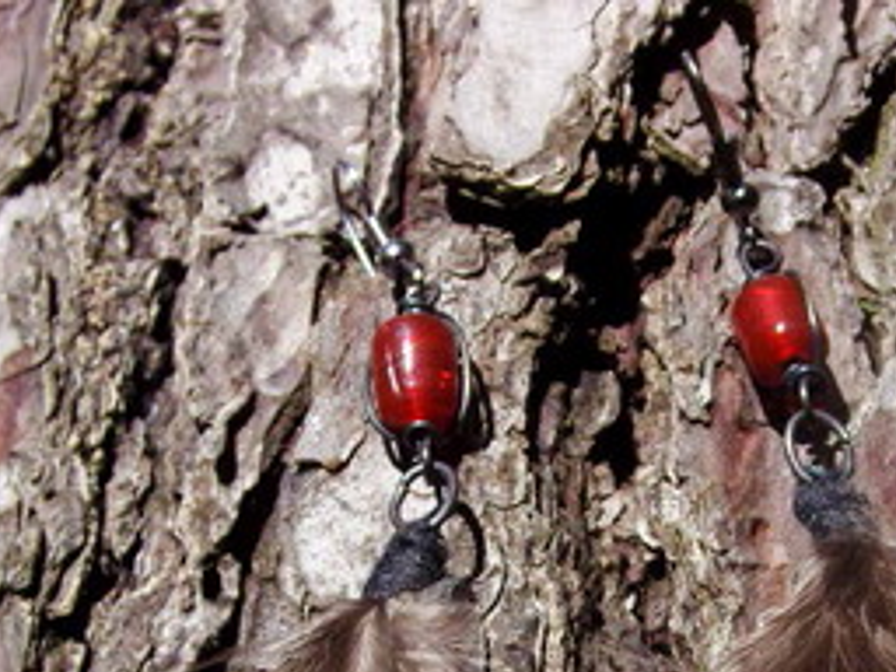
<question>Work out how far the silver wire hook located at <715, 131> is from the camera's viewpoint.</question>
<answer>Roughly 20.9 cm from the viewpoint.</answer>
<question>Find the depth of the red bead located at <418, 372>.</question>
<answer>I'd estimate 20.3 cm.</answer>
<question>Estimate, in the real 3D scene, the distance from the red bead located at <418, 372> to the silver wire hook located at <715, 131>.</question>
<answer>That's roughly 3.1 cm.</answer>
